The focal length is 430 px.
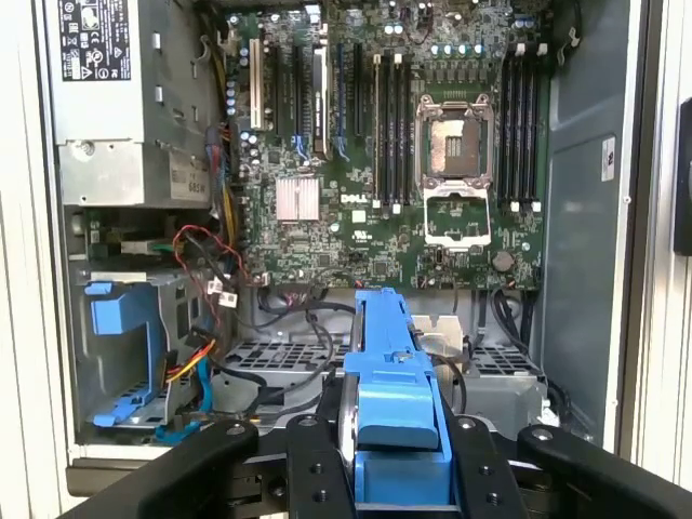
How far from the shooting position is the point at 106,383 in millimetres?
373

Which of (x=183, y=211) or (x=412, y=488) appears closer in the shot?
(x=412, y=488)

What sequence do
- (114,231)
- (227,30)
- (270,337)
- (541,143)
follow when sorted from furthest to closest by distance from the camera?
(270,337), (541,143), (227,30), (114,231)

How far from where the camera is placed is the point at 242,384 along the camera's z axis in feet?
1.291

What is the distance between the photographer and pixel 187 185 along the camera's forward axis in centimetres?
38.1

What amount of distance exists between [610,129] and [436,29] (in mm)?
201

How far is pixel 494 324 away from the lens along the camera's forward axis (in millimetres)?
474

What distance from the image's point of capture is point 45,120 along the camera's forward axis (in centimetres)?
30.7

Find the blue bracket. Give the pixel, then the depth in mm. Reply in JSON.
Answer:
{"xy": [391, 401], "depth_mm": 111}

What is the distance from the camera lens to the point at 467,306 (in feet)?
1.546

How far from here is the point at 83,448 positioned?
1.090 ft

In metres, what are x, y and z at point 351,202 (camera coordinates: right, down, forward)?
(0.007, -0.066, 0.449)

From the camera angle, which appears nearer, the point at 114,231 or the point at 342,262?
the point at 114,231

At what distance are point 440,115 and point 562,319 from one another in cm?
23.2

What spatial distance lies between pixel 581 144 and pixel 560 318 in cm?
15.9

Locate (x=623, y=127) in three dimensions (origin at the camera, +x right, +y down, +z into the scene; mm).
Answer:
(197, -99, 301)

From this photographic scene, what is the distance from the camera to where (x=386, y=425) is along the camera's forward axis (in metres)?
0.103

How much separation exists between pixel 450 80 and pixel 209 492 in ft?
1.398
